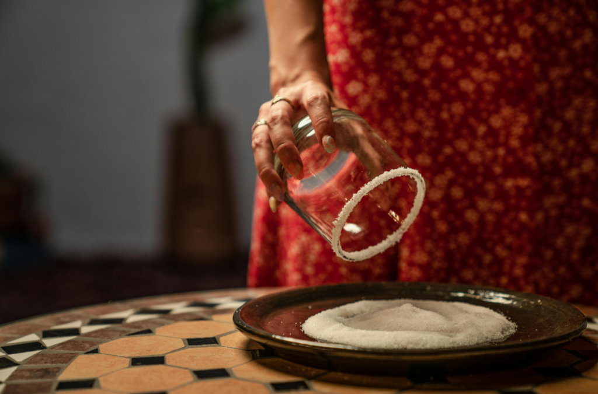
* **farther of the clear glass tumbler and the surface at column 300, row 26:** The surface at column 300, row 26.
* **sensor-to-surface at column 575, row 59 distance:** 75.9 cm.
* **the surface at column 560, row 58 vs the surface at column 470, row 296 nearer:** The surface at column 470, row 296.
* **direct distance the surface at column 575, row 59–the clear glass tumbler at pixel column 353, row 188:** 35.1 cm.
* **3D dist the surface at column 470, row 296 to the surface at column 560, row 58:** 28.3 cm.
